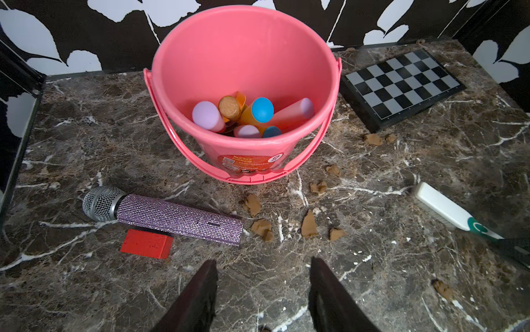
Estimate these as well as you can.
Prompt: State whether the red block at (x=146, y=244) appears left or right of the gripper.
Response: Left

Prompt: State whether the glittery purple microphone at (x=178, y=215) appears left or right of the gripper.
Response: Left

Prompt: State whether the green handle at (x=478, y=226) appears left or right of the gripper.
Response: Right

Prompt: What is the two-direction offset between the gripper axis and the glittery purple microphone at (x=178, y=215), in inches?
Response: Left 4.7 in and down 4.0 in

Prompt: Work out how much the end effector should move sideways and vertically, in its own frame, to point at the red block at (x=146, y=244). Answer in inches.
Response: Left 6.3 in and down 5.1 in

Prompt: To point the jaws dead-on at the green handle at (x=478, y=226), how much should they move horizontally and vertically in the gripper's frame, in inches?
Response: Right 14.4 in and down 5.6 in

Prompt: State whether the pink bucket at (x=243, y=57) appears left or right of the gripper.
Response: Left

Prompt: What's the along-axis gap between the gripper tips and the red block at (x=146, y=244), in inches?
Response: 4.8 in

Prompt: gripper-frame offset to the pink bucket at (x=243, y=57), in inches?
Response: Left 1.0 in, up 3.6 in and forward 10.8 in

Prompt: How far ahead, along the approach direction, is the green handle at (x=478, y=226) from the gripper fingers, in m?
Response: 0.168 m

